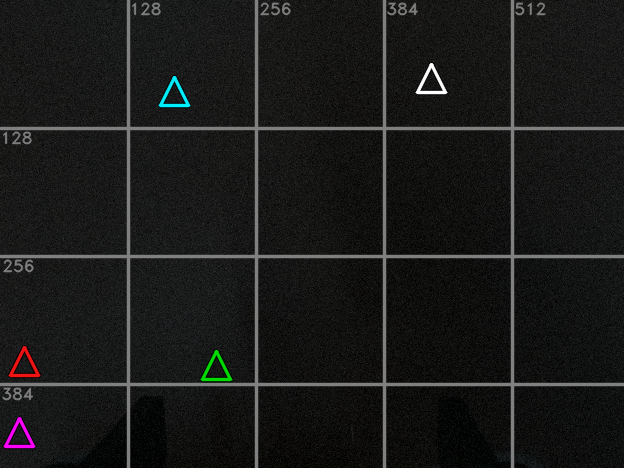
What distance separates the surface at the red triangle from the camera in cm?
Around 28.3 cm
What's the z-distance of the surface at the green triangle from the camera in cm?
Around 28.7 cm
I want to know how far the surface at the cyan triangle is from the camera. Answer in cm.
Around 29.9 cm
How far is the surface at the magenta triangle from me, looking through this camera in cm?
Around 28.0 cm
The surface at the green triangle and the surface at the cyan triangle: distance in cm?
Around 17.4 cm
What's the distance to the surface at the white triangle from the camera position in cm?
Around 30.5 cm
